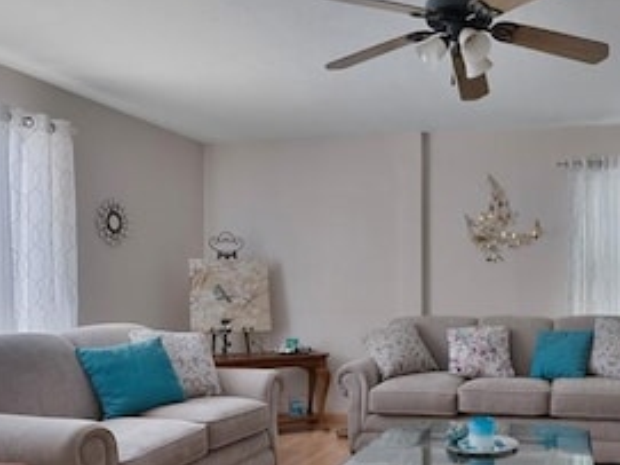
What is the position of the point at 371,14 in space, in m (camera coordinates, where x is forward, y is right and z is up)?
(3.00, 0.31, 0.97)

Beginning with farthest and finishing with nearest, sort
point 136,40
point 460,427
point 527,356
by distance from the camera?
point 527,356 → point 136,40 → point 460,427

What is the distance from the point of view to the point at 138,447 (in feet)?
9.15

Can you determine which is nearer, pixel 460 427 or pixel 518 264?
pixel 460 427

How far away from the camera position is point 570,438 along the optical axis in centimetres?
274

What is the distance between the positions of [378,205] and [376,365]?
4.96ft

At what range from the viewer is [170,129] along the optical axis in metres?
5.54

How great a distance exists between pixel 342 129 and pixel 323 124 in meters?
0.18

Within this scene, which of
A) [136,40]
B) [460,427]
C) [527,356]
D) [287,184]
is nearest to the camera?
[460,427]

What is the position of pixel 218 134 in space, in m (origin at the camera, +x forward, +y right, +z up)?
(5.63, -0.66, 0.77)

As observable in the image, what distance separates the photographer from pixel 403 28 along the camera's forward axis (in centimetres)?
318

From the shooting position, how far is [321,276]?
18.0 feet

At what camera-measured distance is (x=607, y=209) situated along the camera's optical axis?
4473 millimetres

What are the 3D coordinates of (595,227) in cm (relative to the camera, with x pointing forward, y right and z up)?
(450, 218, 6)

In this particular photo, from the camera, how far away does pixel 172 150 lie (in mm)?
5611

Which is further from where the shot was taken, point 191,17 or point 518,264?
point 518,264

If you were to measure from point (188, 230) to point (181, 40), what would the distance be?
7.84 feet

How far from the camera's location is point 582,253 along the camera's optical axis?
453cm

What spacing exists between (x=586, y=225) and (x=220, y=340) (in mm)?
3119

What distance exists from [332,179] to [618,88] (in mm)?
2511

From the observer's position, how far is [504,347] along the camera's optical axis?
4253mm

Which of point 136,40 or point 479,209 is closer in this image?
point 136,40

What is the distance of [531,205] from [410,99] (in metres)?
1.34
